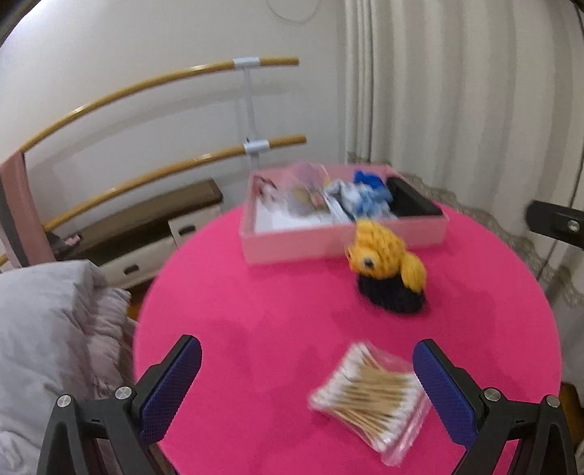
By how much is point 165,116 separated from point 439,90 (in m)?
1.448

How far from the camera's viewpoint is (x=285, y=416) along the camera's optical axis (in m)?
0.214

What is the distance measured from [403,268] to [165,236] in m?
1.351

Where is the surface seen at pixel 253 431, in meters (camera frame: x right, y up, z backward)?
(-0.043, -0.193, -0.202)

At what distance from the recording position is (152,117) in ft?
3.977

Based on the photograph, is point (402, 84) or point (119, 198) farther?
point (119, 198)

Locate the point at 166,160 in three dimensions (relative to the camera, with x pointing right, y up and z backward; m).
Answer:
(-0.767, 0.485, -1.386)

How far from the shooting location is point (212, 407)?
0.224 metres

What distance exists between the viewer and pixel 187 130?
1.354 meters

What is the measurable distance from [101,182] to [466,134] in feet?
6.537

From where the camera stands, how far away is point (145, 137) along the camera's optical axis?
1.254 meters

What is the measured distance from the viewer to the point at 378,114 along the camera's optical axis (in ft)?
4.372

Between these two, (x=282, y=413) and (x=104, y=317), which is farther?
(x=104, y=317)

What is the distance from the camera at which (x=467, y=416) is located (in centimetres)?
5.1

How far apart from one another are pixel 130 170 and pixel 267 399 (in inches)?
61.44

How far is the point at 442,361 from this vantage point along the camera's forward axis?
0.080 m

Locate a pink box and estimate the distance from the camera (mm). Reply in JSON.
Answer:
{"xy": [342, 243], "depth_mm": 384}

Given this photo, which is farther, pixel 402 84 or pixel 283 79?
pixel 283 79

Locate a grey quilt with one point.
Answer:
(32, 341)

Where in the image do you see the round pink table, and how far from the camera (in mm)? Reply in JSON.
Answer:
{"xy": [264, 308], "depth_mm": 336}
